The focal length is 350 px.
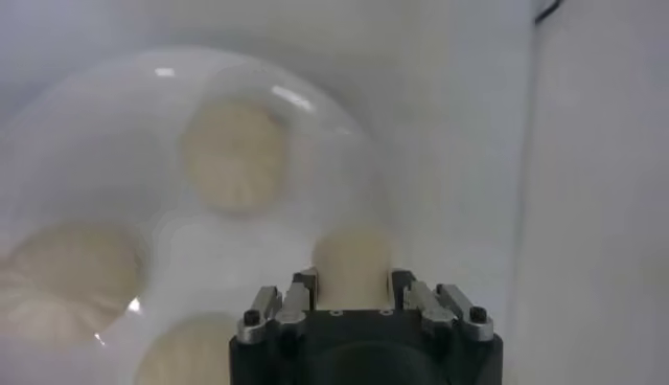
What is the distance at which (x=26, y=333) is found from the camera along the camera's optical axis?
0.230 metres

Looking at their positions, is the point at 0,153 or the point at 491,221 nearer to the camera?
the point at 0,153

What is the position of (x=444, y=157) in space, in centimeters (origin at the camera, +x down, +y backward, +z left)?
(-4.1, -33.7, -10.5)

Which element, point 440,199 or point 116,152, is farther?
point 440,199

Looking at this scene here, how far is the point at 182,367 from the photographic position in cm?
26.3

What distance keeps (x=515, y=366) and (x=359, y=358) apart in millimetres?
325

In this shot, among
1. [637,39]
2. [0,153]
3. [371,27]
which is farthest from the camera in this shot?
[637,39]

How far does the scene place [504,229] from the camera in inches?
14.32

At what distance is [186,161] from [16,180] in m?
0.104

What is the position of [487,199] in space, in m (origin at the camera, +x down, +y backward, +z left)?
(0.000, -0.355, -0.156)

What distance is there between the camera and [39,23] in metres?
0.235

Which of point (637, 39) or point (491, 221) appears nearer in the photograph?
point (491, 221)

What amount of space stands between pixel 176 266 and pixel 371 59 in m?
0.240

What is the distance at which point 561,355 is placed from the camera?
38.5 cm

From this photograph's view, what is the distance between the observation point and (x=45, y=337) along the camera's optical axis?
23.4 centimetres

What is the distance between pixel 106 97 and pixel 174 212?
9.1 centimetres

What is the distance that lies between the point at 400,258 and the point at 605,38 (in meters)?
0.360

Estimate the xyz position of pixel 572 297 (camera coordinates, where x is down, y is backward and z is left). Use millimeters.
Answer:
(112, -387, -267)

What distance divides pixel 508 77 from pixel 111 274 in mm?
404

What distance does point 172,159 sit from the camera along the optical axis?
25.8 cm

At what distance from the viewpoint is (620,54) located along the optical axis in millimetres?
406

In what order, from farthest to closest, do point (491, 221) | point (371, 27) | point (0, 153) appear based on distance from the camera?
point (491, 221)
point (371, 27)
point (0, 153)

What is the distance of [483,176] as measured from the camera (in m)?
0.352
